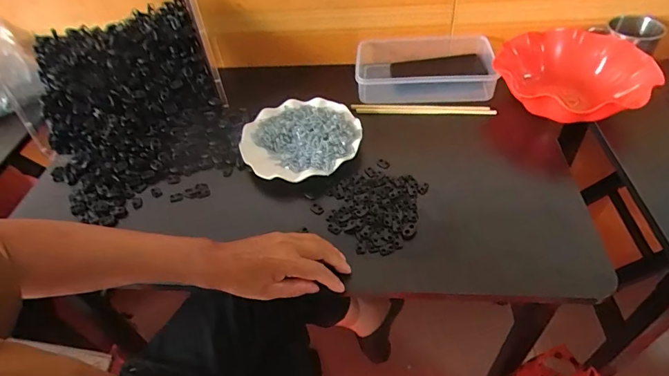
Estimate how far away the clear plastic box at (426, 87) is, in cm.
73.7
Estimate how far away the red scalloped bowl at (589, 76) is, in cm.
66.1
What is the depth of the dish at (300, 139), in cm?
64.1
